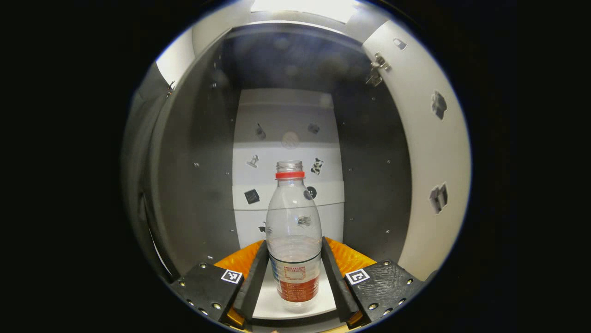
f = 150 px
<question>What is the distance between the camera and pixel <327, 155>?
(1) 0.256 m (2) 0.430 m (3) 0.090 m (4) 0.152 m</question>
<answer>2</answer>
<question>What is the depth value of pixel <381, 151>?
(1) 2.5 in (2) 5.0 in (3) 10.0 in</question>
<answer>3</answer>
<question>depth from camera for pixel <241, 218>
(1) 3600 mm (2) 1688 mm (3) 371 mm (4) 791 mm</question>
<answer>3</answer>
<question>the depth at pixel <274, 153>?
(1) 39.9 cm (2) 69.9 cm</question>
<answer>1</answer>
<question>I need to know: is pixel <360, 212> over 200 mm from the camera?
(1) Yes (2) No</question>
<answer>1</answer>
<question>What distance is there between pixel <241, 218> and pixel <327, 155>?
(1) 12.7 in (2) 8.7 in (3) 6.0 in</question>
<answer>1</answer>
